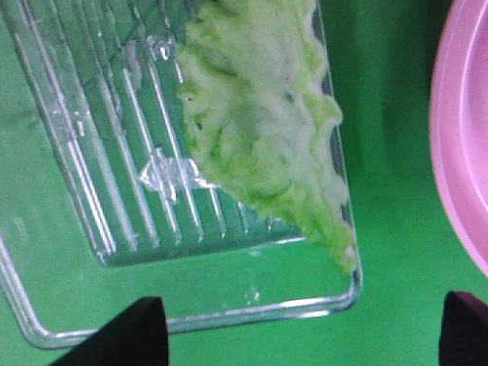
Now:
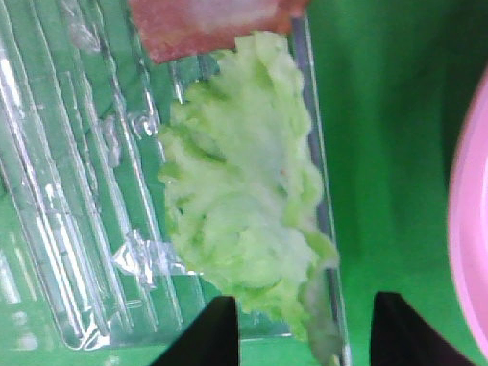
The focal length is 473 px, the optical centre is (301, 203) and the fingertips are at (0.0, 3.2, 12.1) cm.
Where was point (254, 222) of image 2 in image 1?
[265, 131]
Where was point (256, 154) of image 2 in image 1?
[264, 64]
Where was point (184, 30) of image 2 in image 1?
out of view
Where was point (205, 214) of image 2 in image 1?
[220, 128]
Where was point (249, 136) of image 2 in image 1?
[256, 48]
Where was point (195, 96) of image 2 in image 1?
[207, 15]
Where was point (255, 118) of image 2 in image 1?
[261, 29]
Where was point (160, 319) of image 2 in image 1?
[183, 233]
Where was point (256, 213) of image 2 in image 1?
[266, 122]
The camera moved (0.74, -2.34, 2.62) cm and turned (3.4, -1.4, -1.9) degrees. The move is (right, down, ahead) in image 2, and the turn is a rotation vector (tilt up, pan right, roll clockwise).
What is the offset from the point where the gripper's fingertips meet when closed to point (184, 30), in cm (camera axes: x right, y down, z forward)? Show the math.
In image 1: out of view, so can't triangulate
Depth: about 15.6 cm
Right of the camera = (x - centre x) * depth / focal length = (184 - 301) * 15.6 / 473 = -3.9 cm
Down from the camera = (y - centre y) * depth / focal length = (30 - 203) * 15.6 / 473 = -5.7 cm
From the fingertips = (right, down, depth) - fingertips = (-3.9, -5.7, 15.6) - (0.0, 3.2, 12.1) = (-3.9, -8.9, 3.5) cm
Between the fingers? no
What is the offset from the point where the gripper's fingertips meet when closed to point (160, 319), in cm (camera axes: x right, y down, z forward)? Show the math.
In image 1: (183, 233)
Lens distortion: small
Corrected for the turn = (183, 233) rotated by (-3.4, 1.4, 1.9) degrees = (193, 257)
Parallax in y = 257 - 319 = -62 px
Pixels from centre = 257 - 203 = 54 px
Depth = (focal length * move down - pixels from centre * move ahead) / parallax = (473 * (-2.34) - 54 * 2.62) / (-62) = (-1106.82 - 141.48) / (-62) = -1248.3 / (-62) = 20.1 cm
Right of the camera = (x - centre x) * depth / focal length = (160 - 301) * 20.1 / 473 = -6.0 cm
Down from the camera = (y - centre y) * depth / focal length = (319 - 203) * 20.1 / 473 = 4.9 cm
From the fingertips = (right, down, depth) - fingertips = (-6.0, 4.9, 20.1) - (0.0, 3.2, 12.1) = (-6.0, 1.7, 8.0) cm
Between the fingers? no
